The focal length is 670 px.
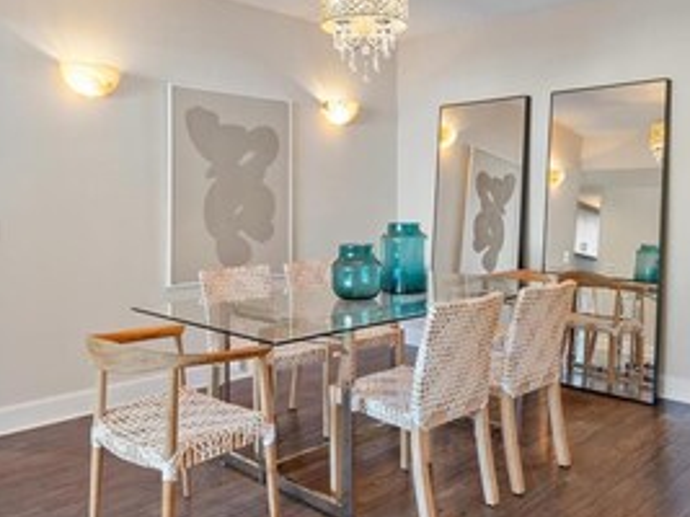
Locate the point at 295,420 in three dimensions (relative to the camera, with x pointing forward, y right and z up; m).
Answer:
(3.92, -0.27, -0.90)

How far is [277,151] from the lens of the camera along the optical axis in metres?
4.85

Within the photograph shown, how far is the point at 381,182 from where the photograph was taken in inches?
222

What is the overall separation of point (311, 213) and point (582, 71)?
2222 mm

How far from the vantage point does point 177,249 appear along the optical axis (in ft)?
14.2

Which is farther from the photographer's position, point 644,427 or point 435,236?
point 435,236

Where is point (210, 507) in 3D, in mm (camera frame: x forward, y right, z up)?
(2881, -547, -1017)

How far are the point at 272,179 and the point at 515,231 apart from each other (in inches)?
72.4

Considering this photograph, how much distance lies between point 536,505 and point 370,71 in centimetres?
376

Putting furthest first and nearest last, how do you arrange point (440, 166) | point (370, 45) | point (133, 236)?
point (440, 166), point (133, 236), point (370, 45)

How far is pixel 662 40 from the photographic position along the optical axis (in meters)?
4.15

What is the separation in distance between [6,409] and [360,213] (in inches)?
113

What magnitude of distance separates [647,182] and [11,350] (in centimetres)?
395

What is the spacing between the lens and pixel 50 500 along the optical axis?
2.98 metres

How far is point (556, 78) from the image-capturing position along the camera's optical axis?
185 inches

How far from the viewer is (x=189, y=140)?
4344 millimetres

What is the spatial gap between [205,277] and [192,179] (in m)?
1.10

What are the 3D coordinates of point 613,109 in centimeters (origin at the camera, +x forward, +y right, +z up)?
(440, 182, 101)

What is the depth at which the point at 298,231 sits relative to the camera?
5.06 metres

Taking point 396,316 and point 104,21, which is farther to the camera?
point 104,21

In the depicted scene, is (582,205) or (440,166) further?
(440,166)

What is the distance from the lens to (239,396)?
4338 millimetres

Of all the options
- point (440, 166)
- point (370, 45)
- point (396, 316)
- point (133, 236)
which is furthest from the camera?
point (440, 166)
